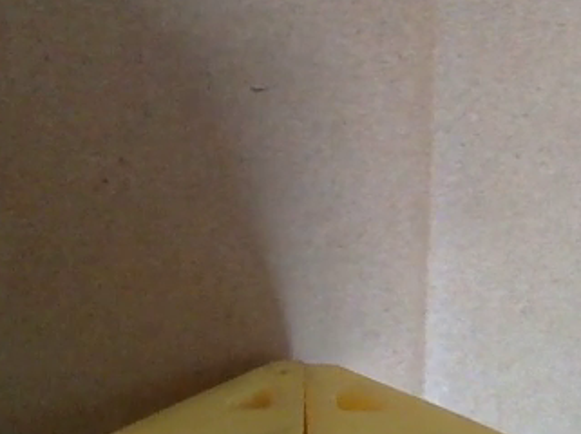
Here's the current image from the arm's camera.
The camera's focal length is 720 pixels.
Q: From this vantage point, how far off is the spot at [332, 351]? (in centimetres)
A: Depth: 10.7 cm.
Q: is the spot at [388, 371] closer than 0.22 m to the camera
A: Yes
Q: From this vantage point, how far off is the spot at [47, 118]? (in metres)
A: 0.071 m, roughly.
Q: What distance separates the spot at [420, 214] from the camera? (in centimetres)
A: The spot at [420, 214] sits about 10.8 cm away.
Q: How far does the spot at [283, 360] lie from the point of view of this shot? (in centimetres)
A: About 9.2 cm from the camera.
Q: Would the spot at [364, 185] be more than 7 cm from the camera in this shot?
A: Yes
